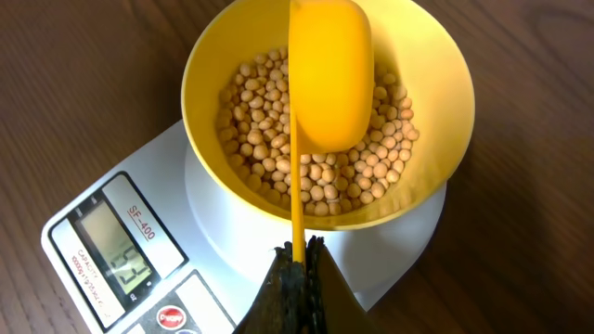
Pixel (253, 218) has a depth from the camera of fifteen centimetres.
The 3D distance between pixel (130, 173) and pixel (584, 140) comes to thirty centimetres.
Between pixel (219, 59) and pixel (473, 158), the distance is seventeen centimetres.
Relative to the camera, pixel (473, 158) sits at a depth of twenty centimetres.
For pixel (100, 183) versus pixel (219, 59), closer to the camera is pixel (219, 59).
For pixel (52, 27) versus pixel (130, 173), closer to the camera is pixel (130, 173).
